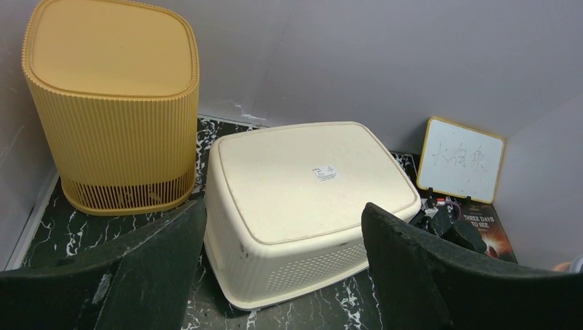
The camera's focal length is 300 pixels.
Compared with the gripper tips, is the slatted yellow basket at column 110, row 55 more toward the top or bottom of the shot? The slatted yellow basket at column 110, row 55 is nearer the top of the shot than the gripper tips.
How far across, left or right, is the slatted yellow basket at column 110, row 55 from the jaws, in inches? About 8.9 in left, I think.
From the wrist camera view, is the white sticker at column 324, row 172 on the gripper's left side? no
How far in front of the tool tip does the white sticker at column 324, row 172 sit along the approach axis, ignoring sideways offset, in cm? 23.8 cm more.
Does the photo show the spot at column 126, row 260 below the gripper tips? Yes.
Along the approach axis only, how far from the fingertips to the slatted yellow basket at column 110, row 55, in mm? Approximately 271 mm.
